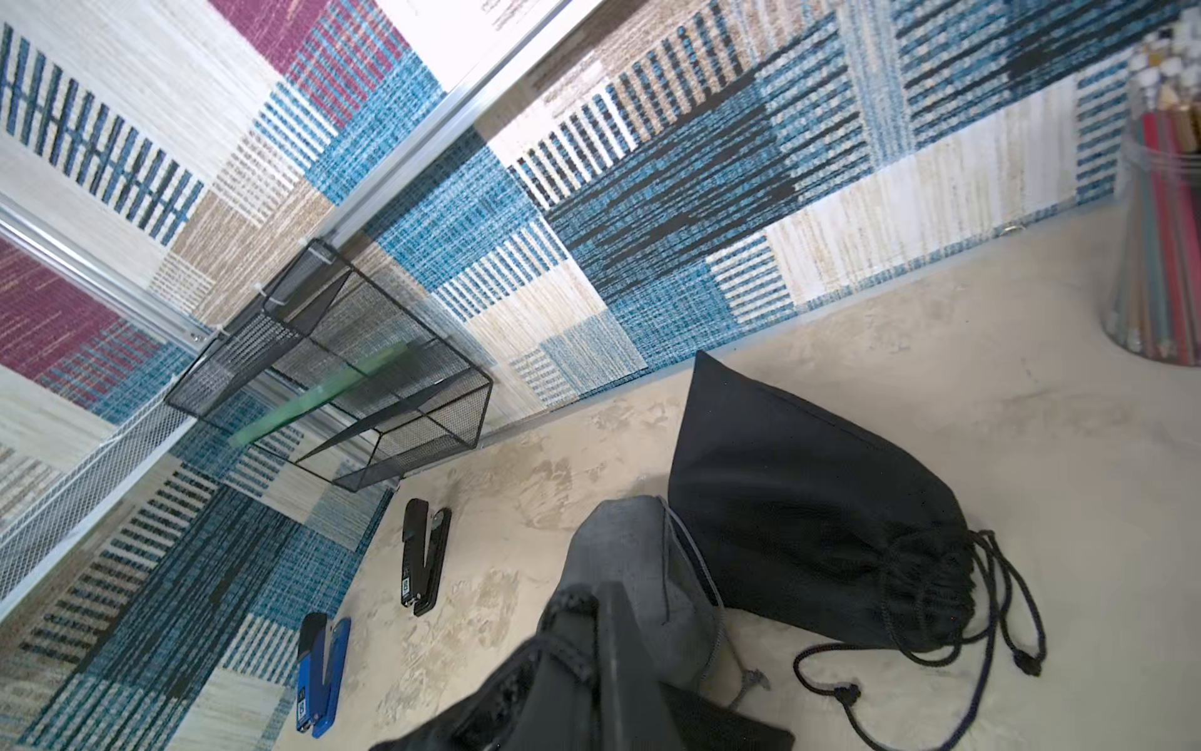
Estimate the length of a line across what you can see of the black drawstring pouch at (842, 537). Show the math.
Actual size ≈ 14.7 cm
Opposite edges: (763, 616), (919, 463)
Size in the image = √((919 - 763)² + (616 - 463)²) = 219 px
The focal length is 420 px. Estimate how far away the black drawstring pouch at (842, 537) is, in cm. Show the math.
Distance from the camera = focal length × actual size / size in the image = 420 × 14.7 / 219 = 28.2 cm
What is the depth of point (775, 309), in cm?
54.3
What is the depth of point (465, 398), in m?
0.72
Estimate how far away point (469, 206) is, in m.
0.51
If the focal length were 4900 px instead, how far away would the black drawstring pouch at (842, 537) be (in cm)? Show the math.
Distance from the camera = focal length × actual size / size in the image = 4900 × 14.7 / 219 = 328.9 cm
